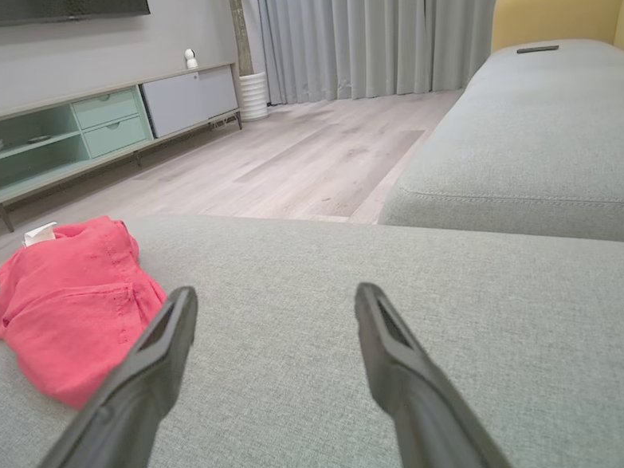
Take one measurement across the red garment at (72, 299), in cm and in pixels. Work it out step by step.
True size ≈ 13.3 cm
Edges: (18, 362), (129, 235)
Apparent size = √((129 - 18)² + (362 - 235)²) = 169 px
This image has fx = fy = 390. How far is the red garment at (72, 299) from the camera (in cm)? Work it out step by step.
Distance = focal length × true size / apparent size = 390 × 13.3 / 169 = 30.7 cm
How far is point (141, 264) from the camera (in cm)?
41.9
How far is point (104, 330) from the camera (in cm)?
28.1
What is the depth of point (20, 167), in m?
1.975
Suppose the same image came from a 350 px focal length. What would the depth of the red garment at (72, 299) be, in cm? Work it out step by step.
Distance = focal length × true size / apparent size = 350 × 13.3 / 169 = 27.5 cm
